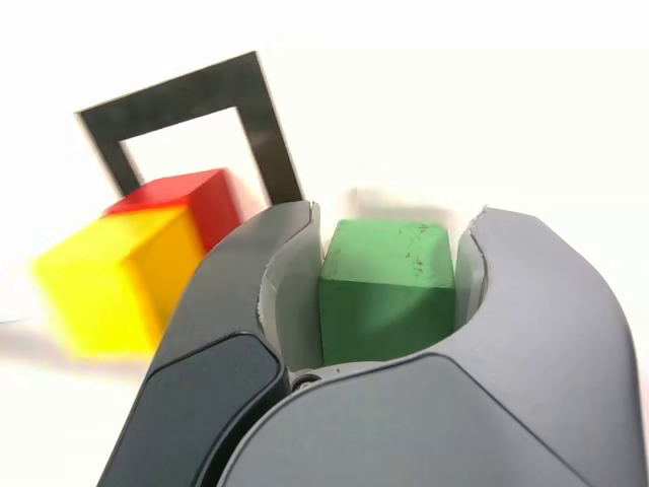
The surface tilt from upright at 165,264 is 2°.
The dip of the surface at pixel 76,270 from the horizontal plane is 5°.
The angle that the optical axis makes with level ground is 60°.
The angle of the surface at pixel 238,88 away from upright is 90°.
